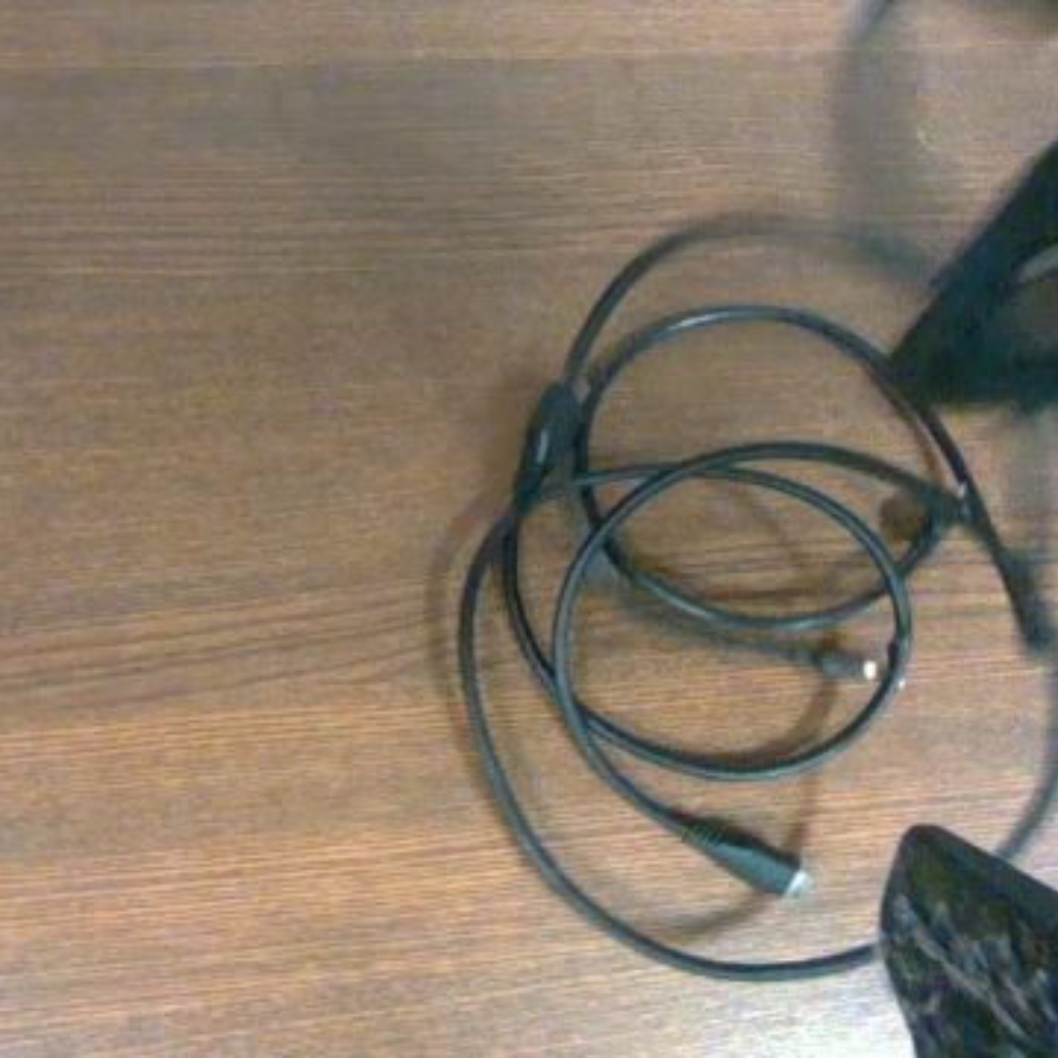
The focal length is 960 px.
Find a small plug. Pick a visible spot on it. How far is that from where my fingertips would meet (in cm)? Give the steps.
Where the fingertips would meet: at (439, 868), depth ≈ 9.5 cm
Small plug: at (771, 868), depth ≈ 33.8 cm
Ahead = object depth - fingertip depth = 33.8 - 9.5 = 24.3 cm
Right of the fingertips ≈ 11.6 cm
Down from the fingertips ≈ 8.6 cm
Straight-line distance = √(ahead² + right² + down²) = √(24.3² + 11.6² + 8.6²) = 28.3 cm
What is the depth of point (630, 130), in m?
0.428
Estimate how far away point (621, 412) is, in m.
0.387
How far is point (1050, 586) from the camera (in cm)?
38.2
